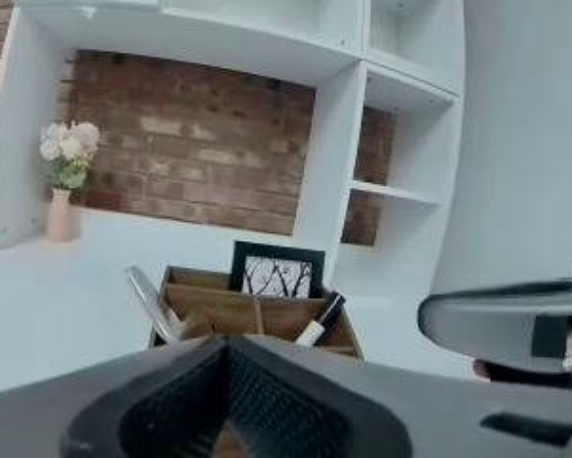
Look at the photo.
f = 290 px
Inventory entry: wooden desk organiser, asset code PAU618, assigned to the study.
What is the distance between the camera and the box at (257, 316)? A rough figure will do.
~27 cm
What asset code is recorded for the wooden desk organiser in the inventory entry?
PAU618
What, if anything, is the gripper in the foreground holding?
The gripper does not appear to be holding anything.
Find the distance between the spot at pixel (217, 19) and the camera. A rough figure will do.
~43 cm
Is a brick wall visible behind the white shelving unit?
Yes, it is.
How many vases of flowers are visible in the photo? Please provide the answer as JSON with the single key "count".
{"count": 1}
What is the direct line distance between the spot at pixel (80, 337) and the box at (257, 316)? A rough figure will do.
~24 cm
